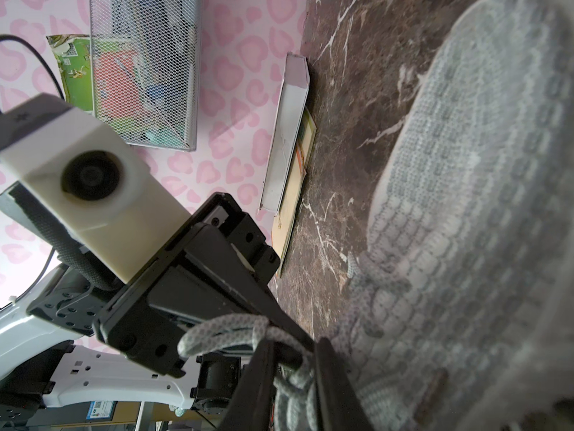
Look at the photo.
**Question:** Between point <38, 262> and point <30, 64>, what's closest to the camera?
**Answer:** In this photo, of point <38, 262> and point <30, 64>, the one closer to the camera is point <30, 64>.

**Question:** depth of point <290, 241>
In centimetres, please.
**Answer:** The distance between the lens and point <290, 241> is 47.2 centimeters.

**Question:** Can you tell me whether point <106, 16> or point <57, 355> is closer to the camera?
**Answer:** From the camera's viewpoint, the closer of point <106, 16> and point <57, 355> is point <57, 355>.

